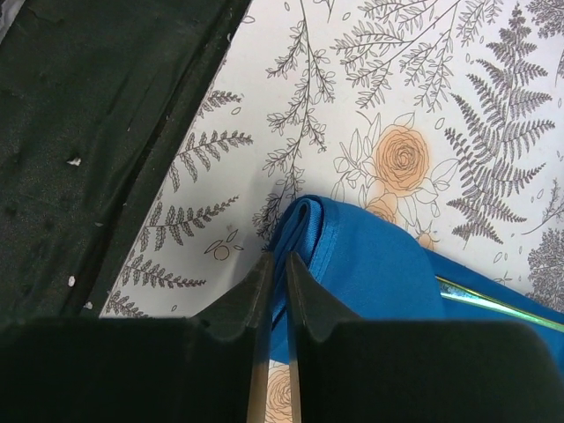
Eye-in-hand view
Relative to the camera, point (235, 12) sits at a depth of 160 mm.
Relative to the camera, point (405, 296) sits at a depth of 176 mm.
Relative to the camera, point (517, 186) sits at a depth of 240 mm.
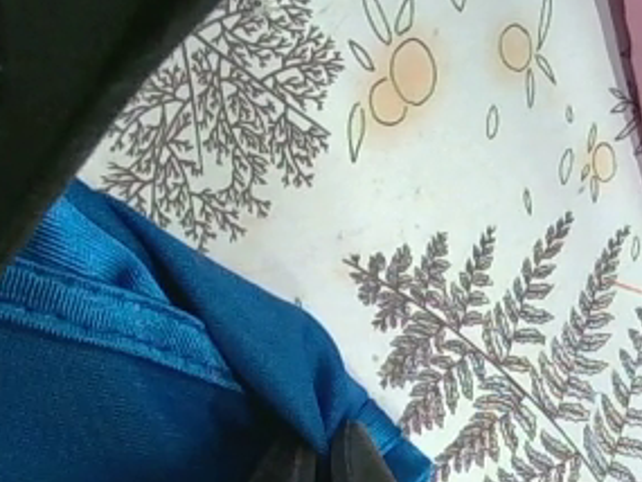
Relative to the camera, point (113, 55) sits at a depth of 75 mm.
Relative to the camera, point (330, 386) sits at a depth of 144 mm.
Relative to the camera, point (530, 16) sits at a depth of 171 mm.
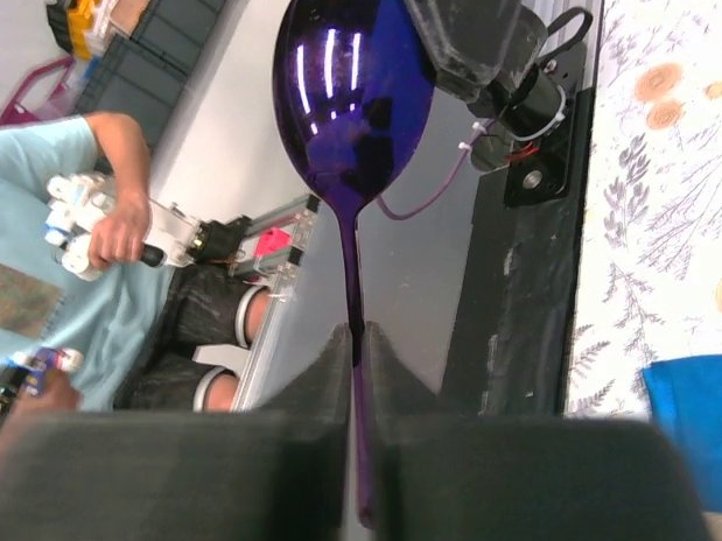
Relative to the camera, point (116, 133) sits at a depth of 833 mm.
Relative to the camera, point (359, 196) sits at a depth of 114 mm.
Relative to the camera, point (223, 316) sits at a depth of 907 mm.
